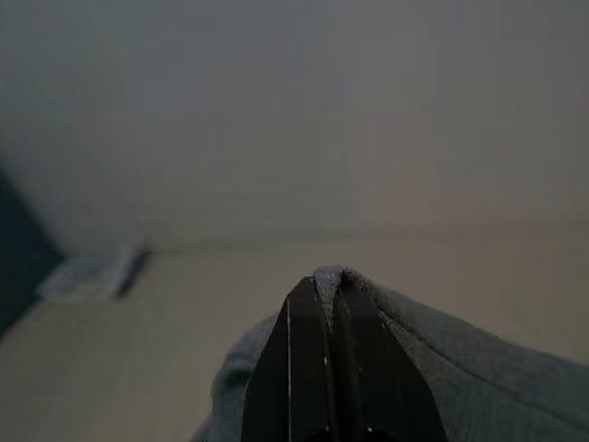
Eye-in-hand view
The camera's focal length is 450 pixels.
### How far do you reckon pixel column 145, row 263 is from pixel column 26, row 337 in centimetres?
Close to 31.5 cm.

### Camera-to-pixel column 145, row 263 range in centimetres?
Approximately 112.9 cm.

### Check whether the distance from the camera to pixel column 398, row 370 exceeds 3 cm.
yes

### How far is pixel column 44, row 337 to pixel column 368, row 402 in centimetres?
The distance is about 112.1 cm.

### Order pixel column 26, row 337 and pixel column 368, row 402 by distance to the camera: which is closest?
Pixel column 368, row 402.

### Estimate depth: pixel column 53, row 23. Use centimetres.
I'd say 87.7 cm.

